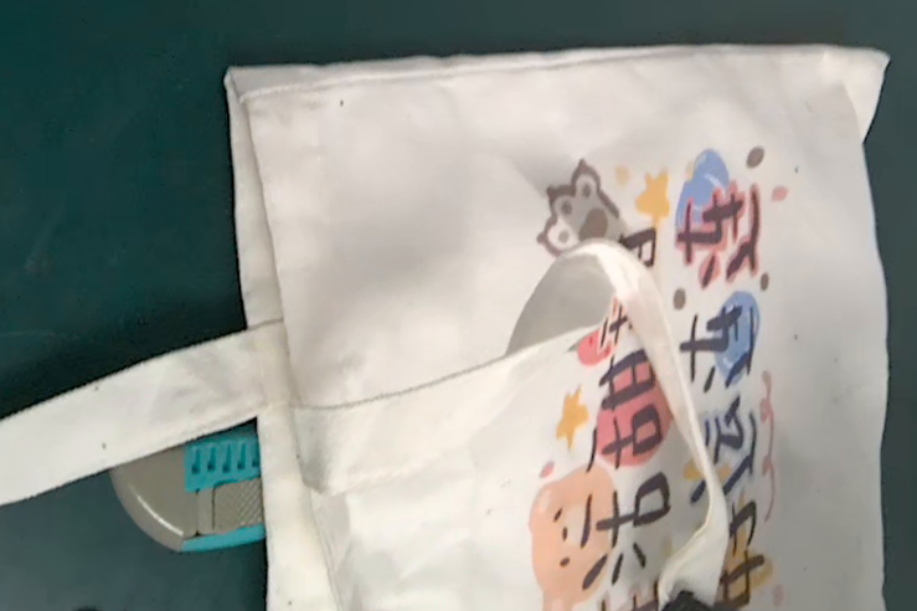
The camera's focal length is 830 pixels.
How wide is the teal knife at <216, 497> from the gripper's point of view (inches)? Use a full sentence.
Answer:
The width of the teal knife at <216, 497> is 1.5 inches.
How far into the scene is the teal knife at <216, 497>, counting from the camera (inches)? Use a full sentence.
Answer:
Along the camera's viewing axis, the teal knife at <216, 497> is 10.2 inches out.
